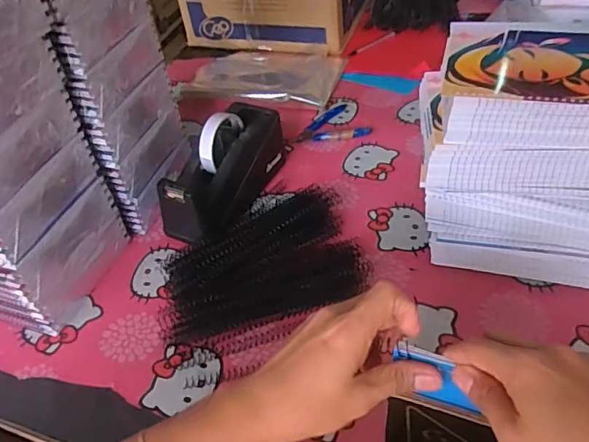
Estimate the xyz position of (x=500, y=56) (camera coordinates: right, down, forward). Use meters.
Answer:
(0.197, -0.157, 0.485)

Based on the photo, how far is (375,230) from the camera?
0.644 metres

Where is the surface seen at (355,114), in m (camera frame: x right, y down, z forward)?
(0.102, -0.178, 0.849)

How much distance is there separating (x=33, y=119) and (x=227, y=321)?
0.935 ft

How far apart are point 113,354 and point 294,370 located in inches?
11.87

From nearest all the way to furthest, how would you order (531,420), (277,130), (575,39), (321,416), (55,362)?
1. (531,420)
2. (321,416)
3. (575,39)
4. (55,362)
5. (277,130)

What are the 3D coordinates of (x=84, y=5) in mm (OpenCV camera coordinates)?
(-218, -223, 525)

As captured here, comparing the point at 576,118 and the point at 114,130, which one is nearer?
the point at 576,118

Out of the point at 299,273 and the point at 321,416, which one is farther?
the point at 299,273

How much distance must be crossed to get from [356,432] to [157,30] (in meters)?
2.262

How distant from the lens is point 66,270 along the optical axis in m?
0.572

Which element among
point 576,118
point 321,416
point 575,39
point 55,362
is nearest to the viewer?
point 321,416

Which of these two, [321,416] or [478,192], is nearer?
[321,416]

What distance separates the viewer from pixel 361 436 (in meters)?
0.456

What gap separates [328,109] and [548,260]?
0.446 metres

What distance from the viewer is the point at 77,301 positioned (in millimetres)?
598

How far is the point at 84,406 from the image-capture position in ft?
1.669

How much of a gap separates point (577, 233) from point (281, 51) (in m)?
0.710

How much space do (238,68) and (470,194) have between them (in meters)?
0.685

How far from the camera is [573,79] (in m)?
0.437

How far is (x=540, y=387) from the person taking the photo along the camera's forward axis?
271 mm

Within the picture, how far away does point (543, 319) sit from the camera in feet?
1.717

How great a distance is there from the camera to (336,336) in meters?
0.323
